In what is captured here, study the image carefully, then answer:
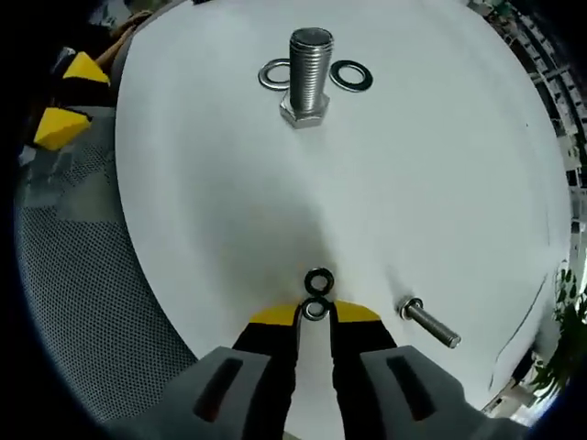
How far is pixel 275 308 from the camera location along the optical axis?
9.4 centimetres

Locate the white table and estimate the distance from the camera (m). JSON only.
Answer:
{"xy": [413, 183], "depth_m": 0.127}

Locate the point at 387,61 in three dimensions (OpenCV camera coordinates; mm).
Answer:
(77, -150, 126)

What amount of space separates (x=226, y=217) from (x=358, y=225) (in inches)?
3.46

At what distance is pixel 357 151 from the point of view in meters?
0.125

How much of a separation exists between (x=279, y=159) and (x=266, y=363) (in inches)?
4.45

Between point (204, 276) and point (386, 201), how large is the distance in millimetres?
140

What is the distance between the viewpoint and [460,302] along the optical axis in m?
0.132

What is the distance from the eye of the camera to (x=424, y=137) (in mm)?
128

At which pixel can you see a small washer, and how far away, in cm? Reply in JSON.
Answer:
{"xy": [316, 310], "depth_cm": 12.4}

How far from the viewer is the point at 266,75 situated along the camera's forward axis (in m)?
0.120

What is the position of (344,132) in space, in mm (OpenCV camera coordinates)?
(27, -61, 124)

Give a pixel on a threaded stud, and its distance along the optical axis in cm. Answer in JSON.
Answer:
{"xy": [309, 78], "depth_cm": 8.0}

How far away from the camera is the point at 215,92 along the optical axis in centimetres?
11.9

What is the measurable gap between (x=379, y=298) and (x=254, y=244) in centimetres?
9.7

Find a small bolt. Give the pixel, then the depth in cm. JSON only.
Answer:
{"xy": [428, 324], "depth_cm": 9.1}

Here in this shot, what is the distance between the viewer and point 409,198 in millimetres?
127

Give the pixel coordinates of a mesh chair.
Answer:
(83,275)

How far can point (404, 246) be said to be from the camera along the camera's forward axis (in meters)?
0.127
